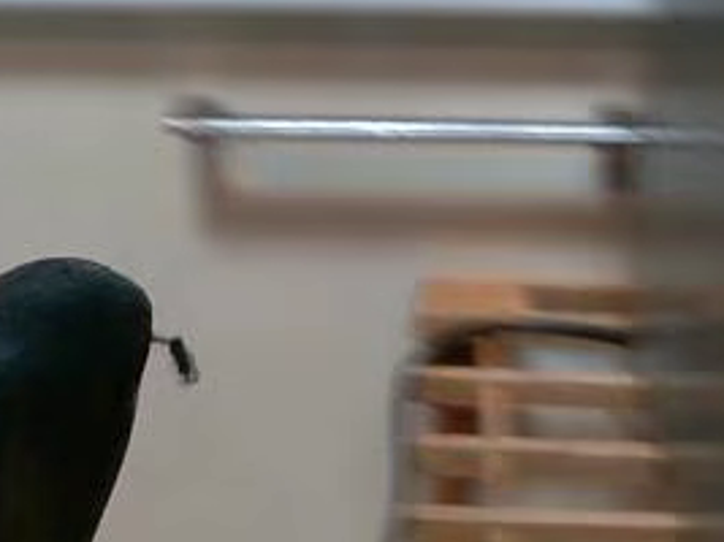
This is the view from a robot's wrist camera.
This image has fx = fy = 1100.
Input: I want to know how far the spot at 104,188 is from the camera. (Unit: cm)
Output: Around 49.9 cm
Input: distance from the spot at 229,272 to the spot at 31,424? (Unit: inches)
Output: Around 17.2 in
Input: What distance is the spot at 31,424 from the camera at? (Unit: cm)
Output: Around 7.8 cm
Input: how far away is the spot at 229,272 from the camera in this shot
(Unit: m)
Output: Around 0.512 m
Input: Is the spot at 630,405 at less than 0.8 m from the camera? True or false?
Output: True
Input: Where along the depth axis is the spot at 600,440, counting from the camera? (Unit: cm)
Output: Around 46.3 cm
